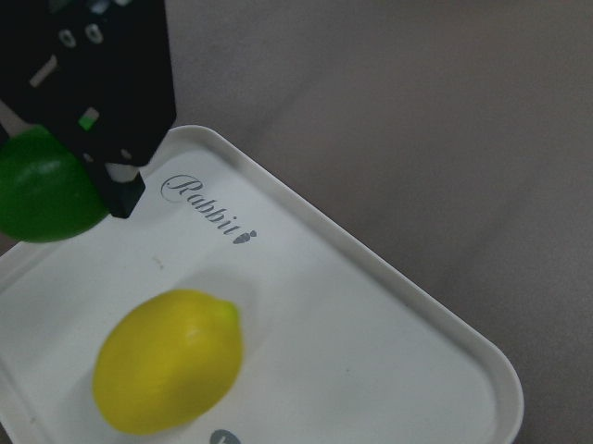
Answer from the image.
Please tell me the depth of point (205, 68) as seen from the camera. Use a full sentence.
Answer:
Point (205, 68) has a depth from the camera of 15.4 inches.
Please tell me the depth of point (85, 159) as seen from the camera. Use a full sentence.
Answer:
Point (85, 159) has a depth from the camera of 6.6 inches.
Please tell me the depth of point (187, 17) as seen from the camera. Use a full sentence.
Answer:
Point (187, 17) has a depth from the camera of 16.9 inches.
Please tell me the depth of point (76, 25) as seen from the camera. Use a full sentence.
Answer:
Point (76, 25) has a depth from the camera of 5.1 inches.
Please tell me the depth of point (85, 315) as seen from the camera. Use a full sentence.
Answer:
Point (85, 315) has a depth from the camera of 11.1 inches.
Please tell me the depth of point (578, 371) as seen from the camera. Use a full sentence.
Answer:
Point (578, 371) has a depth from the camera of 9.5 inches.
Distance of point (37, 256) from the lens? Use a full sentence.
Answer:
In camera coordinates, point (37, 256) has a depth of 12.0 inches.
